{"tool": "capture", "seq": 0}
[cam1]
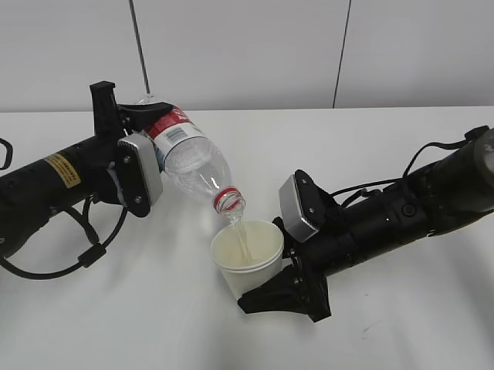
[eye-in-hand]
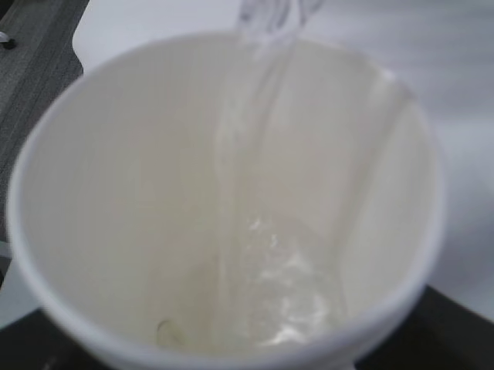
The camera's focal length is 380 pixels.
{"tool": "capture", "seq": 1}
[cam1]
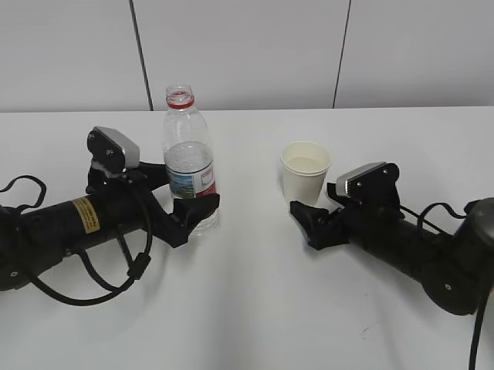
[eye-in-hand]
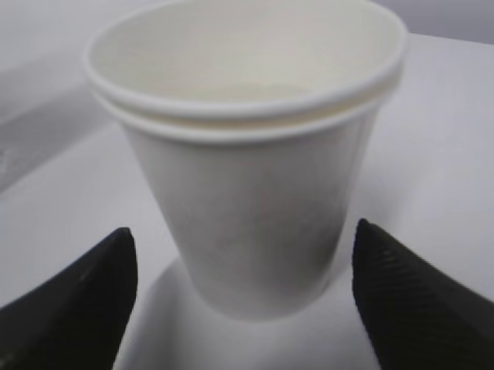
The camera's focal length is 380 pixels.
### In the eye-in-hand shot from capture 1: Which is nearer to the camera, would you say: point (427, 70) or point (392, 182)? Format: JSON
{"result": "point (392, 182)"}

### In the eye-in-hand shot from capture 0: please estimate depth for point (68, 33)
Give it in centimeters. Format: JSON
{"result_cm": 156.0}

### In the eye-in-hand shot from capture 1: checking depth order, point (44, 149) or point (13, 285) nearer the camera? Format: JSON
{"result": "point (13, 285)"}

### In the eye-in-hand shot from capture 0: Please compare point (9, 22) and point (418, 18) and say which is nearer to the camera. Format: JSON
{"result": "point (418, 18)"}

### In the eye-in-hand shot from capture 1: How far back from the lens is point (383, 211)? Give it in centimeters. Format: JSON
{"result_cm": 16.6}

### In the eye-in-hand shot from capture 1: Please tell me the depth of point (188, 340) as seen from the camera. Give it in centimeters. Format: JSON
{"result_cm": 12.6}

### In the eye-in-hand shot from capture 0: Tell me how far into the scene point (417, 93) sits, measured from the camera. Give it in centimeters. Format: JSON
{"result_cm": 24.3}

